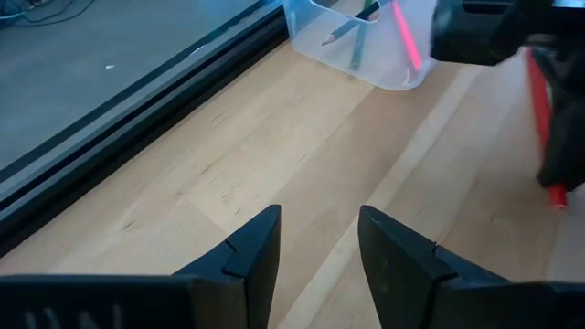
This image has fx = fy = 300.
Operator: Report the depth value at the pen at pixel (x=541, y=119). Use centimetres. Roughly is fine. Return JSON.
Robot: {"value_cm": 21}
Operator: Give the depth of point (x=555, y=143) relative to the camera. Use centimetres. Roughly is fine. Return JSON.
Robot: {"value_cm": 17}
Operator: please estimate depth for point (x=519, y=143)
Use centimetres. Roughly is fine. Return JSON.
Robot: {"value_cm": 20}
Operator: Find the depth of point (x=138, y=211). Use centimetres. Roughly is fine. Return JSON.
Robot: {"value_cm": 19}
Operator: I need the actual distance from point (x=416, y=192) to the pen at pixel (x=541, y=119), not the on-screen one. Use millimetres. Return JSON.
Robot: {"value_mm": 120}
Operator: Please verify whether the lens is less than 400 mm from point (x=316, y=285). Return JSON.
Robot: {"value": true}
